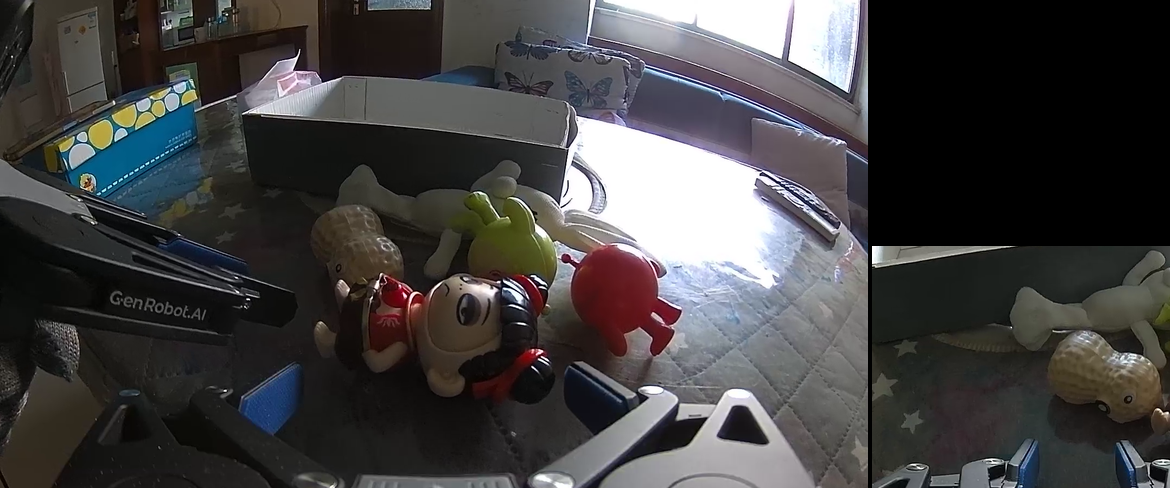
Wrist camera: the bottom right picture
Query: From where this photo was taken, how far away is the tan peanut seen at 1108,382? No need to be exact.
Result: roughly 19 cm
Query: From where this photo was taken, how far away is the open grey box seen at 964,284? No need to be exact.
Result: roughly 25 cm
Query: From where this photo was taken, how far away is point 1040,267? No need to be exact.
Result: roughly 25 cm
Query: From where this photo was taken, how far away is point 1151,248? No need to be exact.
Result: roughly 25 cm
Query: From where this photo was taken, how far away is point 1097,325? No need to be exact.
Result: roughly 25 cm
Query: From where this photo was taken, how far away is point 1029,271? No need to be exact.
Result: roughly 25 cm
